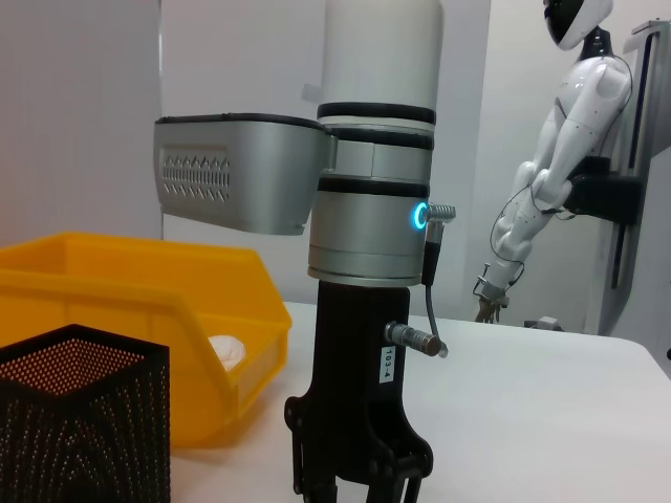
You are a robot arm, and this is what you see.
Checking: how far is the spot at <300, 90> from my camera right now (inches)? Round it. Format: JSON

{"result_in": 32}

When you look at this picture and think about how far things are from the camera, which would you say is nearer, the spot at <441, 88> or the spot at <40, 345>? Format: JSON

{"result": "spot at <40, 345>"}

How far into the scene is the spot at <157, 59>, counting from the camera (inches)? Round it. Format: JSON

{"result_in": 32}

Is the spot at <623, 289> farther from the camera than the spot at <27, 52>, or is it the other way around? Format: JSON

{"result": "spot at <623, 289>"}

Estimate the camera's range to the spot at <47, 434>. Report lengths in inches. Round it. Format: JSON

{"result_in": 11}

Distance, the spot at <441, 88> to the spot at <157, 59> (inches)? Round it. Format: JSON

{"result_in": 14}

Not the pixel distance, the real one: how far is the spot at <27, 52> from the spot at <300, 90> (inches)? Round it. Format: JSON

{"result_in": 14}

